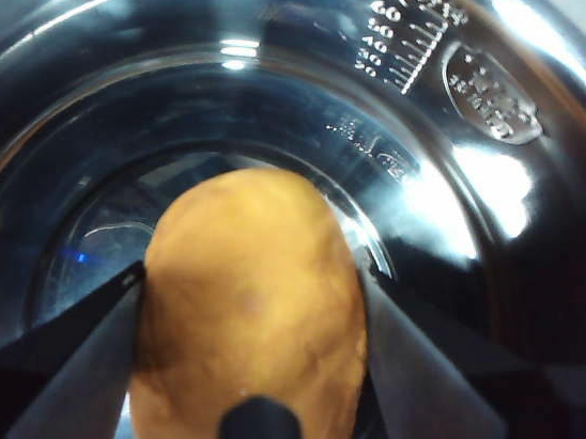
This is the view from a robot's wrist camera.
What's your best estimate of how long the adjacent oval stamp located at (492, 93) is, in centimetres? Tell me briefly.
Around 2.7 cm, longest side.
Depth estimate for the potato located at (253, 300), please. I need it in centimetres. Tell me briefly.
Roughly 10.1 cm from the viewpoint.
Along the viewing direction, how far away is the adjacent oval stamp located at (492, 93), in centimetres? Tell me briefly.
It's 11.2 cm away.
